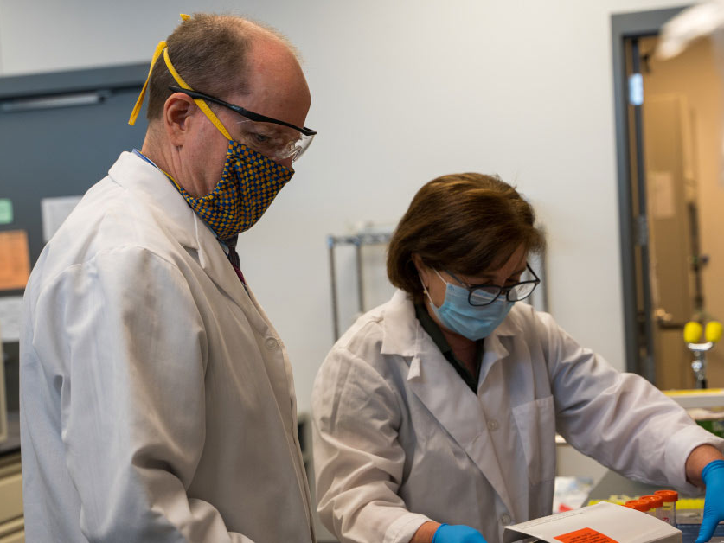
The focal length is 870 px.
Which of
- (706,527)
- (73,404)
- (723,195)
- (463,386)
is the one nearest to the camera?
(73,404)

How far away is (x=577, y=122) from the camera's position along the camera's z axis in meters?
3.32

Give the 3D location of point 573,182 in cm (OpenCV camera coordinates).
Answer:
(81, -34, 334)

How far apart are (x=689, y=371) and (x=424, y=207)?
3669 mm

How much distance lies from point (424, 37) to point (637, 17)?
0.81 metres

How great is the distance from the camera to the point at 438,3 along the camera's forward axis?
343cm

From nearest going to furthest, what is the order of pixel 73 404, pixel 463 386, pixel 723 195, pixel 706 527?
pixel 73 404 → pixel 706 527 → pixel 463 386 → pixel 723 195

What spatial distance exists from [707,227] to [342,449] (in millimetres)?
4069

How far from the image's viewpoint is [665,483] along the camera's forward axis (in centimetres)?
160

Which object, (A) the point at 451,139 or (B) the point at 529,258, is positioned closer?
(B) the point at 529,258

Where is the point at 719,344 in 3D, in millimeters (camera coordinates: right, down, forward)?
(2029, 415, 4938)

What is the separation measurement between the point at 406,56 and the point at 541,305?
1.12 meters

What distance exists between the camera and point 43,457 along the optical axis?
1083 mm

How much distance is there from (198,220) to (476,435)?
0.65 metres

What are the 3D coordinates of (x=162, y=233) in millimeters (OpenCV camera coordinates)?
(-245, -47, 1074)

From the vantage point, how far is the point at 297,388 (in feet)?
12.4

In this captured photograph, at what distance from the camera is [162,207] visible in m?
1.16

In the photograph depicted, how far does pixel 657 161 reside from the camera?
4.28 metres

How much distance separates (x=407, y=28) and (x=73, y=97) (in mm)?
1495

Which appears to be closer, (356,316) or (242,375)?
(242,375)

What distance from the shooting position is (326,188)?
11.8 ft

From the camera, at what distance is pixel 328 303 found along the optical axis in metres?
3.62

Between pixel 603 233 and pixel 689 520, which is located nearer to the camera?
pixel 689 520
